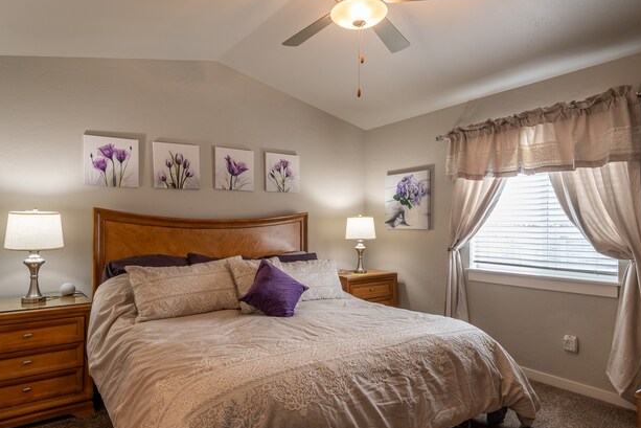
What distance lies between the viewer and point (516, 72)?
3148mm

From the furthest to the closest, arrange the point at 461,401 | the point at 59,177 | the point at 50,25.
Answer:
the point at 59,177 → the point at 50,25 → the point at 461,401

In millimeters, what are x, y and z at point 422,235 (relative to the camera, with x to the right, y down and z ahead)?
(1075, 230, 4186)

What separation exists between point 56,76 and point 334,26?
2.18m

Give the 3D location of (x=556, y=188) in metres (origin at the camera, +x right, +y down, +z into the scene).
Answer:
(1.81, -0.19, 3.06)

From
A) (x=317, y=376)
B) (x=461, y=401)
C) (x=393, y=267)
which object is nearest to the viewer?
(x=317, y=376)

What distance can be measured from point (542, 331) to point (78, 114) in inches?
161

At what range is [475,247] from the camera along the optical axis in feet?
12.5

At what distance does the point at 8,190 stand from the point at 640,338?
4.46 metres

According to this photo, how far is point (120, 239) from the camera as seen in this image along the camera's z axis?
320 centimetres

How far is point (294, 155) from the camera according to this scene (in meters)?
4.30

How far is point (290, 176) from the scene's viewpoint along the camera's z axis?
425 centimetres

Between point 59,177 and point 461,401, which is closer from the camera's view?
point 461,401

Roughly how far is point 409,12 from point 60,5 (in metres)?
2.16

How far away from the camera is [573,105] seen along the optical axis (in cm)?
291

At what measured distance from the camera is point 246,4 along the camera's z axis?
2.69 metres

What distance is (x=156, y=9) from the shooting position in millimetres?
2569

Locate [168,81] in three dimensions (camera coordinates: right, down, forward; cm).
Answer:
(-136, -119, 357)

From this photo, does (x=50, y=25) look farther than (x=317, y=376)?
Yes

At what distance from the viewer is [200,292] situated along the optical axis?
2720mm

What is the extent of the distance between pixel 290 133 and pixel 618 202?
294 centimetres

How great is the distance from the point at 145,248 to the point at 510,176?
3.08 meters

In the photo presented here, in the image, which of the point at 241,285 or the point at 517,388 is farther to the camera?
the point at 241,285
